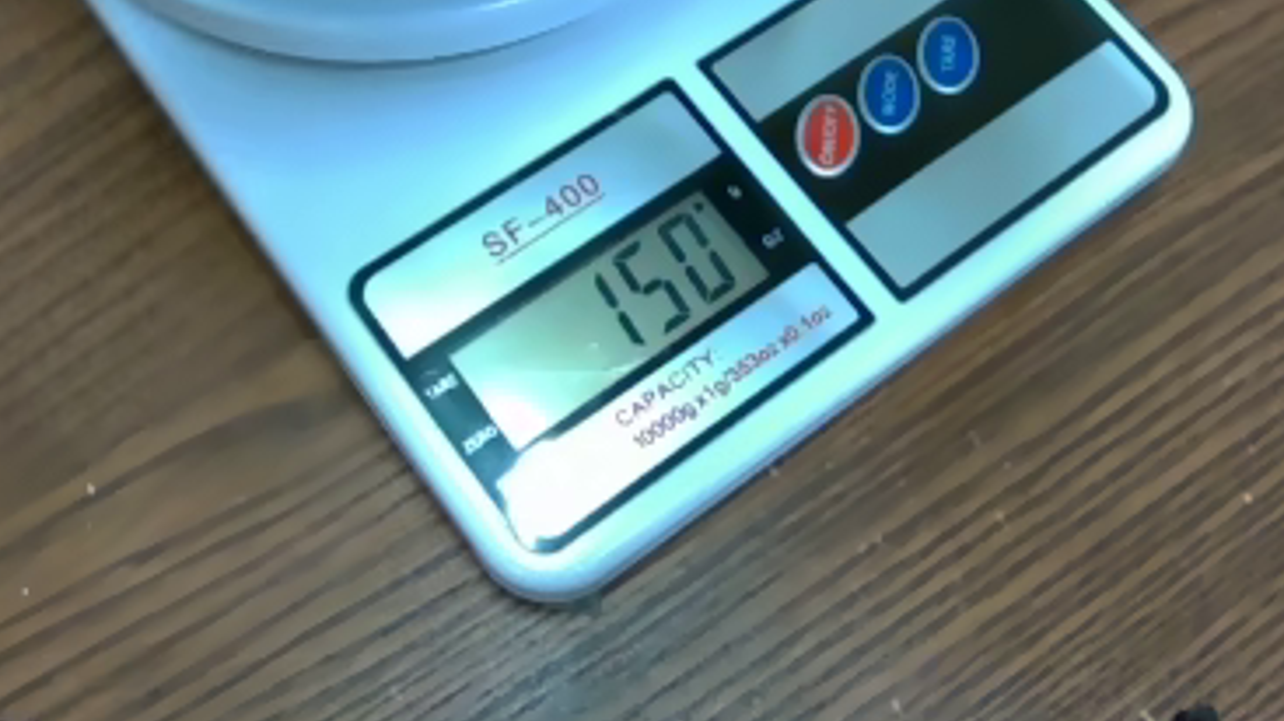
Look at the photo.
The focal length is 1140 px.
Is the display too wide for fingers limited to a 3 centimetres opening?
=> no
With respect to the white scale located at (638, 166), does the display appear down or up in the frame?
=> down
